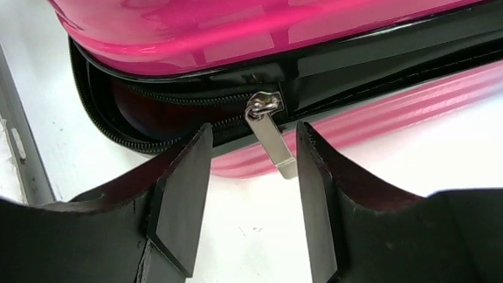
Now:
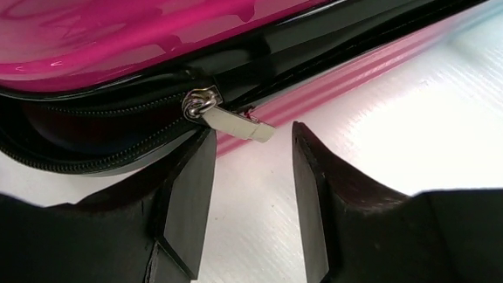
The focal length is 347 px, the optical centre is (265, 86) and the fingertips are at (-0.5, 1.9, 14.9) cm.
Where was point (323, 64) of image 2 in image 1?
[382, 88]
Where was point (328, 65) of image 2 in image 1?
[386, 90]
